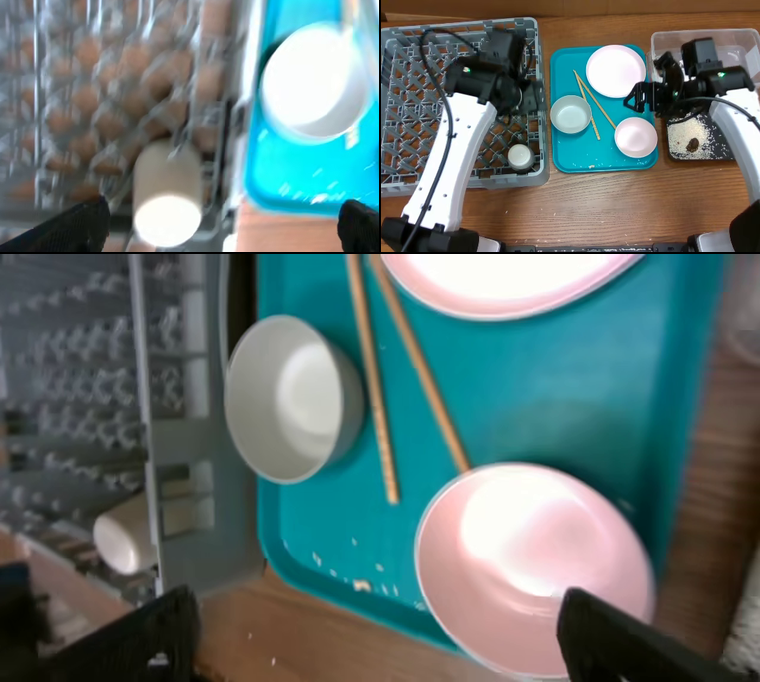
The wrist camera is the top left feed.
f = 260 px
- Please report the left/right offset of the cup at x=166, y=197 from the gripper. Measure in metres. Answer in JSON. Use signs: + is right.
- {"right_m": -0.048}
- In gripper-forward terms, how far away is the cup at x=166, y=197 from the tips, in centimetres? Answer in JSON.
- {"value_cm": 9.0}
